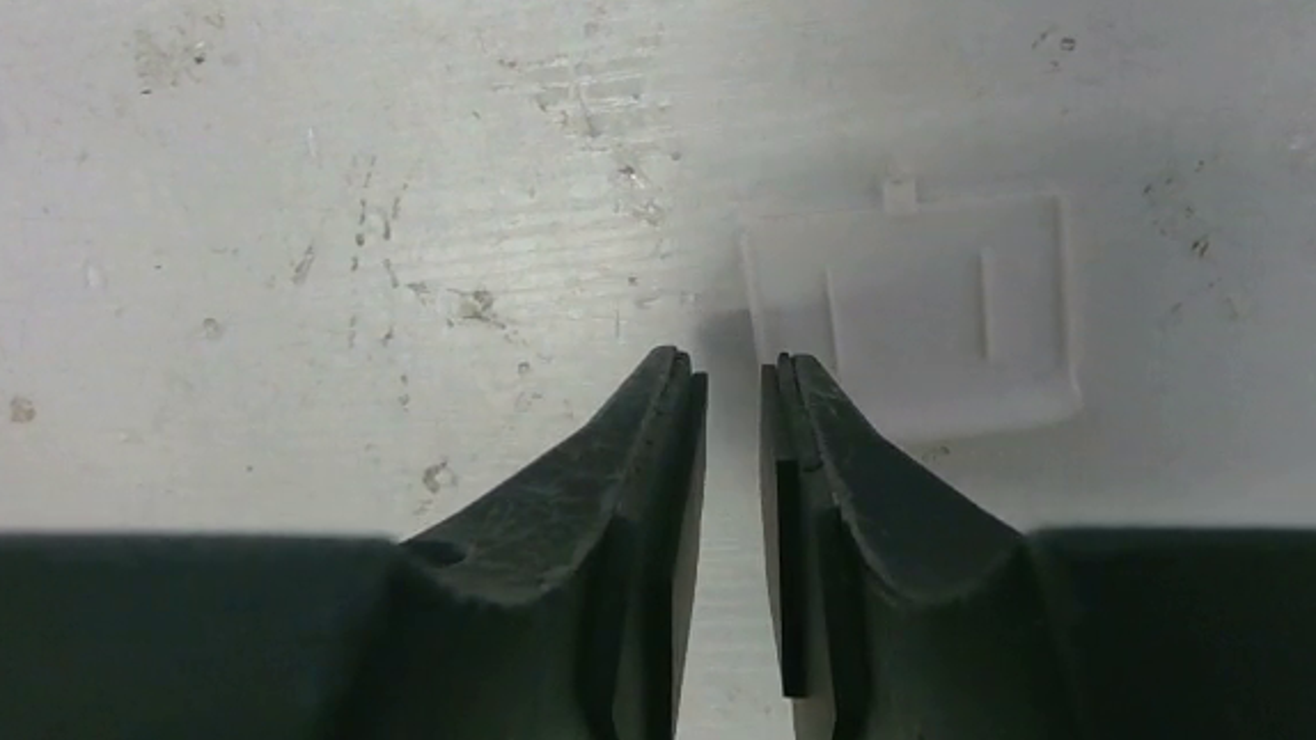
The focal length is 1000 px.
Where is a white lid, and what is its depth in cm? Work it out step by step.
Pixel: (915, 292)
Edges: (755, 324), (1071, 297)
Size in pixels = sqrt((1071 - 755)^2 + (324 - 297)^2) = 317 px
Physical size ≈ 4.9 cm
Distance from the camera = focal length * physical size / size in pixels = 1000 * 4.9 / 317 = 15.5 cm
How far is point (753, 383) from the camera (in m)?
0.162
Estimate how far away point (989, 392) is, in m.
0.159
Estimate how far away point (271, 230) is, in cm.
16.2
